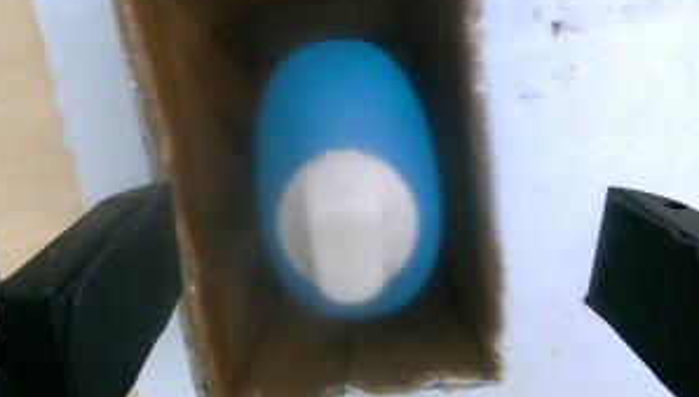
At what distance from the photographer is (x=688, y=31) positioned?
0.954ft

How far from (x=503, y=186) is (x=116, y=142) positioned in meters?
0.241

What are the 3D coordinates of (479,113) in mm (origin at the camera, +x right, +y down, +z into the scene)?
(37, -24, 145)

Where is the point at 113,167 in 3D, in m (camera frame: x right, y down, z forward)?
(-0.150, -0.019, 0.319)

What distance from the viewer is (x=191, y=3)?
7.65 inches

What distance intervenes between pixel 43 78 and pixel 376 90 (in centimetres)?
26.5

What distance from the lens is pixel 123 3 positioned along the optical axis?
0.454 ft

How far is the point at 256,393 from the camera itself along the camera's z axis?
6.86 inches

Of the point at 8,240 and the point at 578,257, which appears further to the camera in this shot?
the point at 8,240

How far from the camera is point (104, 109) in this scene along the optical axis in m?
0.313

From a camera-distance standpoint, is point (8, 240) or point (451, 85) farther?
point (8, 240)

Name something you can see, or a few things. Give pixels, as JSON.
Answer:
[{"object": "white cap", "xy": [348, 226]}, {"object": "blue bottle", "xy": [345, 177]}]

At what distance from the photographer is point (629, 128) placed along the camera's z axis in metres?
0.301

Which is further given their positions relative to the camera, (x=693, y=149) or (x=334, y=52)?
(x=693, y=149)

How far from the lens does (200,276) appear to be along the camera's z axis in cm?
16.2

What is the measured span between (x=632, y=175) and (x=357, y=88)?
224mm

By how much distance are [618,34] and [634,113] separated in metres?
0.047

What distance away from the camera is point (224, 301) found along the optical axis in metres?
0.182
